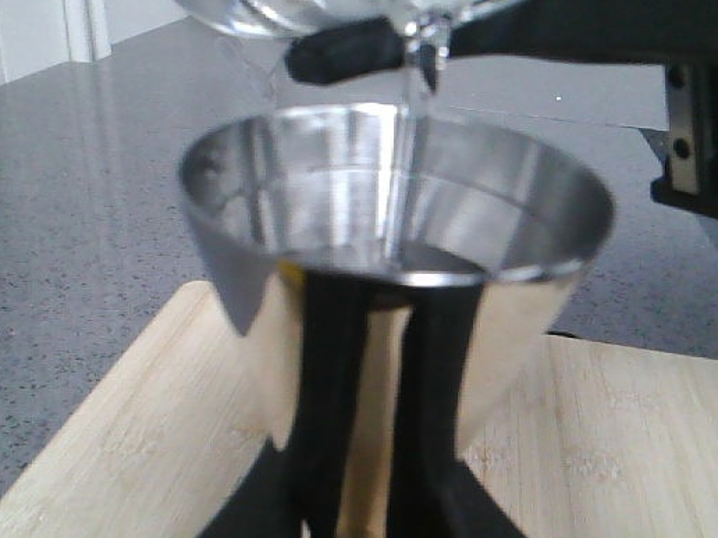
**lateral delta fingertips to the steel measuring cup at x=394, y=245
[inches] Digits only. Count right as positive.**
0.2

**For the steel measuring cup at x=394, y=245, give the up-or-down offset from the gripper's boresight in the wrist image. [inches] Digits only. Count down as positive.**
-1.7

